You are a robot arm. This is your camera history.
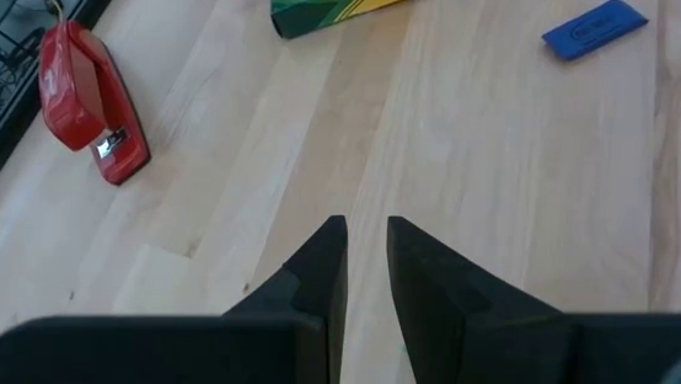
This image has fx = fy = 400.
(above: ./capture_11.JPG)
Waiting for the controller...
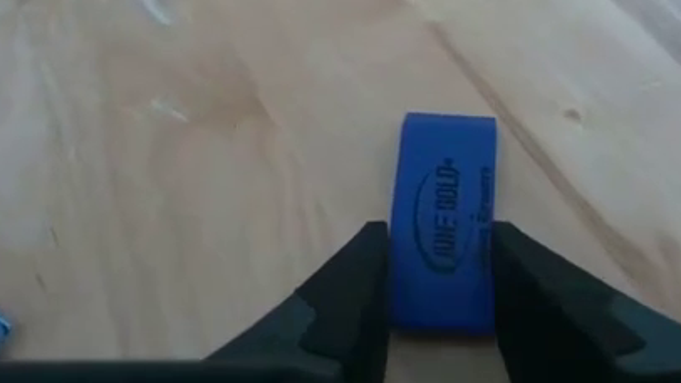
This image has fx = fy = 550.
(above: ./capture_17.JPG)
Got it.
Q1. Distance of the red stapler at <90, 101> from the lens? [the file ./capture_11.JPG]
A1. Close to 0.282 meters.

